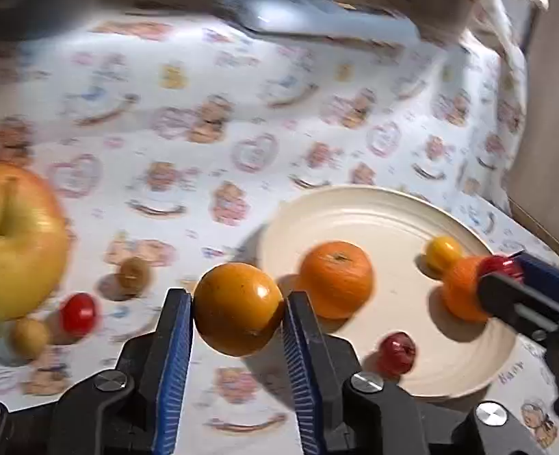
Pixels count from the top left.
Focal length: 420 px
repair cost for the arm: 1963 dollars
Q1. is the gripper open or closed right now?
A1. closed around something

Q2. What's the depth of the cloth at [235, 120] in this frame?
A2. 0.283 m

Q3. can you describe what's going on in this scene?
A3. a dark gripper is holding a small round orange fruit next to a pale plate with more small round fruits on it. more small round items sit on a white cloth printed with teddy bears and hearts, and part of a bigger red and yellow fruit shows at the left edge.

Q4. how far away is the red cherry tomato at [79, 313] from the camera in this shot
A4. 0.214 m

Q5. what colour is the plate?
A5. the plate is a pale cream colour.

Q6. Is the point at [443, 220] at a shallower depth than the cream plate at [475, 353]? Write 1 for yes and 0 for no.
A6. 0

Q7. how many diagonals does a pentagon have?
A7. a pentagon has five diagonals.

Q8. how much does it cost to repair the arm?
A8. repairing the arm costs 1963 dollars.

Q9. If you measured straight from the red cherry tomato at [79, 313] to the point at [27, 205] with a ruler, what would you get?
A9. 0.067 m

